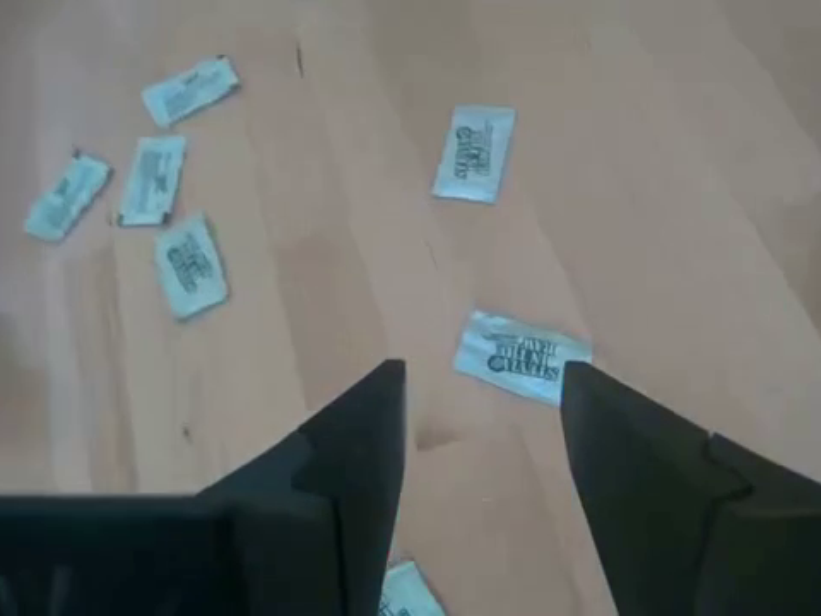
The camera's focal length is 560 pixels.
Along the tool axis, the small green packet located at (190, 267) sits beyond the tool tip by 201 millimetres.
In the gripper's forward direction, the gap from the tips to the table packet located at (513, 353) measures 146 millimetres.
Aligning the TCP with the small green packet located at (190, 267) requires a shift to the left.
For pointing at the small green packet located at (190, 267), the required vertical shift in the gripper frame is down.
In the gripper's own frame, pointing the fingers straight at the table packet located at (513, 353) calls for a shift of 30 millimetres right and 58 millimetres down.
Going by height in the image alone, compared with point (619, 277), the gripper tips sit lower.
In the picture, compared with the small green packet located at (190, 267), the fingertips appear lower.
